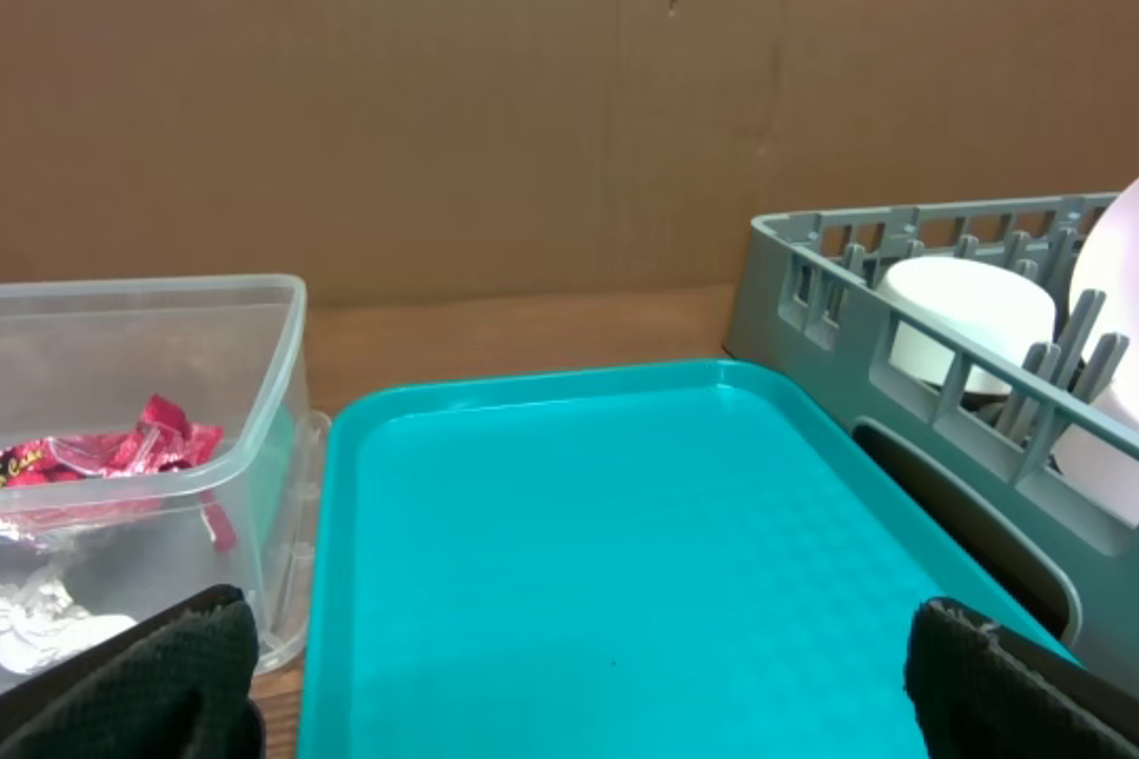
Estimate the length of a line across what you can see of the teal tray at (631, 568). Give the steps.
True span ~ 30.4 cm
Edges: (319, 559), (971, 559)
Span in pixels = 971 - 319 = 652 px
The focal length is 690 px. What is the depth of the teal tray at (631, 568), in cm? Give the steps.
Distance = focal length * true span / span in pixels = 690 * 30.4 / 652 = 32.2 cm
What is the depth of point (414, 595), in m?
0.310
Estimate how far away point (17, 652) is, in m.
0.260
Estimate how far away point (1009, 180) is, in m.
0.693
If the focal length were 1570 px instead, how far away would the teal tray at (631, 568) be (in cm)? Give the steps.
Distance = focal length * true span / span in pixels = 1570 * 30.4 / 652 = 73.2 cm
